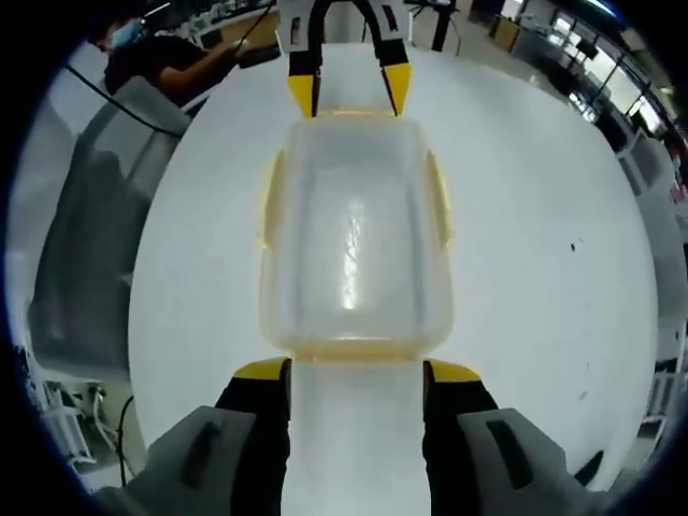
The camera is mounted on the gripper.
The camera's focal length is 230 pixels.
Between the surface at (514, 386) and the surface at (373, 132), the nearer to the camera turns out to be the surface at (514, 386).
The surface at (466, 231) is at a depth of 20.1 centimetres.
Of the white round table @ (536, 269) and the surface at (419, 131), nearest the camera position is the white round table @ (536, 269).
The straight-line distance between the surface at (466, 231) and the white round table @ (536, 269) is 9.9 centimetres.
